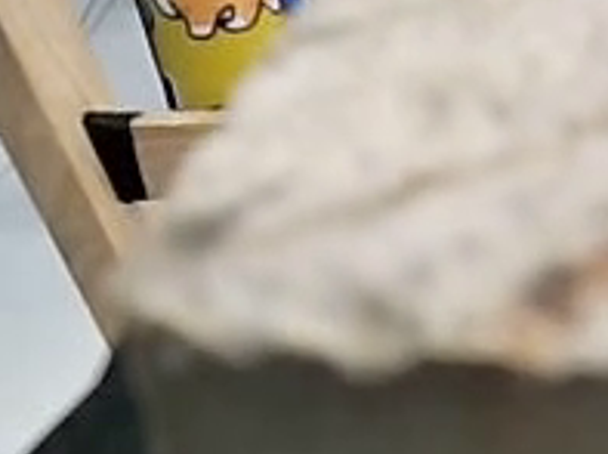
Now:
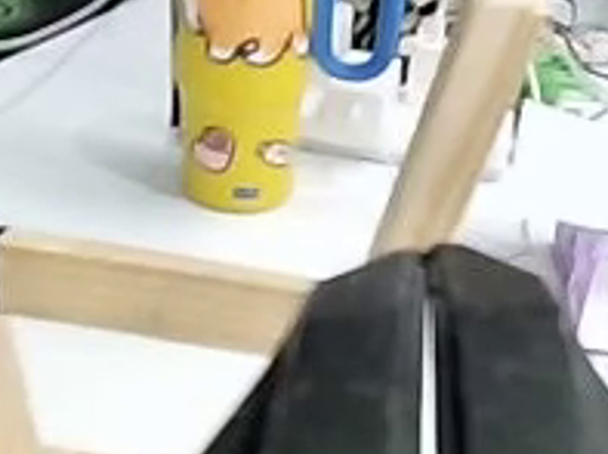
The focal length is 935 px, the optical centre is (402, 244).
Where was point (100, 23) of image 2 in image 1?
hidden
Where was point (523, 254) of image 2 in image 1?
hidden
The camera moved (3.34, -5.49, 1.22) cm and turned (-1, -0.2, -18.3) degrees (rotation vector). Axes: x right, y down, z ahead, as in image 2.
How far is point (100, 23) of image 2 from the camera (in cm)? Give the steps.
In image 1: hidden, so can't triangulate
Depth by eye: about 82.7 cm
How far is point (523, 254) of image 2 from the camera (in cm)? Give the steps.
In image 1: hidden, so can't triangulate
Depth by eye: about 57.5 cm
